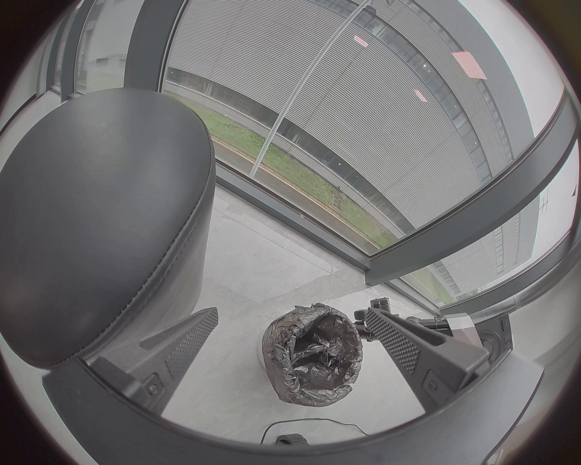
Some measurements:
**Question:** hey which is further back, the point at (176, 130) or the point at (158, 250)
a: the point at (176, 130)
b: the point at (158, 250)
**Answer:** a

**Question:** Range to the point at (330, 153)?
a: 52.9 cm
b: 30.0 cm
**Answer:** a

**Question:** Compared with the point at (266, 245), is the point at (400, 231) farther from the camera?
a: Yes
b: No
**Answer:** a

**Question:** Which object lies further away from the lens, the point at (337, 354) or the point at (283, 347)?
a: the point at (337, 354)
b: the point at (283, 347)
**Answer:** a

